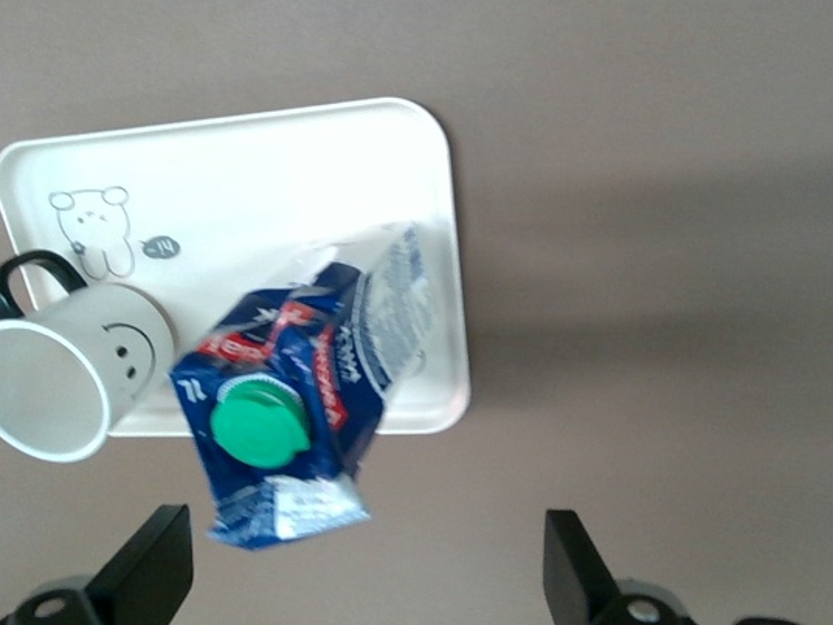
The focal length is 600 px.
Q1. Closer to the TCP: the green cap or the cup? Use a full sentence.
A1. Of the green cap and the cup, the fingers are closer to the green cap.

Q2. lateral offset of the black handle from the gripper fingers? A rough figure will do. Use a full sentence.
A2. Centering the tool tip on the black handle calls for a sideways translation of 9 inches left.

Q3. Along the approach axis, how far is the black handle ahead of the jaws? A rough figure will do. Use a full sentence.
A3. The gripper's remaining advance to be level with the black handle is 8 inches.

